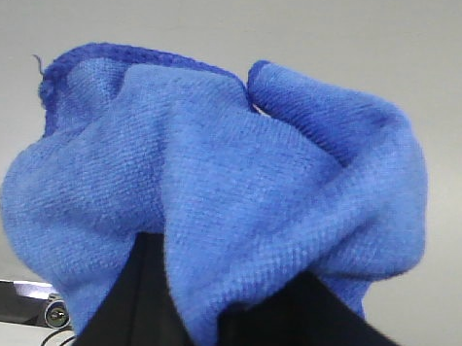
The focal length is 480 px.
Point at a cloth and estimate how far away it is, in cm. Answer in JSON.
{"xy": [156, 144], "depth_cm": 11.3}
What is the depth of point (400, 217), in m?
0.108
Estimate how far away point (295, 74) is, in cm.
12.5
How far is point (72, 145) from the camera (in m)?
0.115
